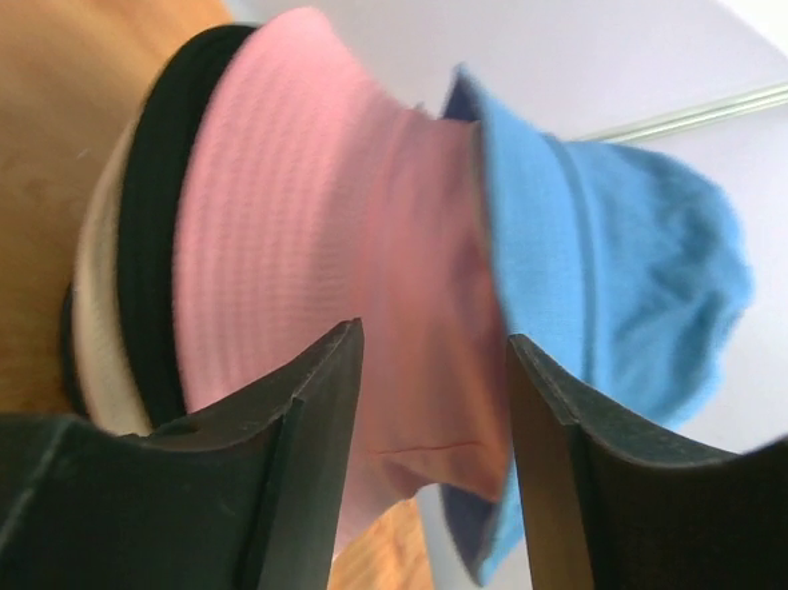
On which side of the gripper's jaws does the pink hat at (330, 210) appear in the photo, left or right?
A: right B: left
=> B
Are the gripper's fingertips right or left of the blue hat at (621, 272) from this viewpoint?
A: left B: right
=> A
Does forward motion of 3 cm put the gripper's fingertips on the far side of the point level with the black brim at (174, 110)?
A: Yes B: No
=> B
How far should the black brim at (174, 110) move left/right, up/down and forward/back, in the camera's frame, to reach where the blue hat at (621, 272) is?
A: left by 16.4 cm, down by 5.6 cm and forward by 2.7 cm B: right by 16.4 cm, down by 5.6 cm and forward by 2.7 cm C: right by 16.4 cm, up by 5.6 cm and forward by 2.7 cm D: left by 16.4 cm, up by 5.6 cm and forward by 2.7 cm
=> B
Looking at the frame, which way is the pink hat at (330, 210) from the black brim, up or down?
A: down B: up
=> A
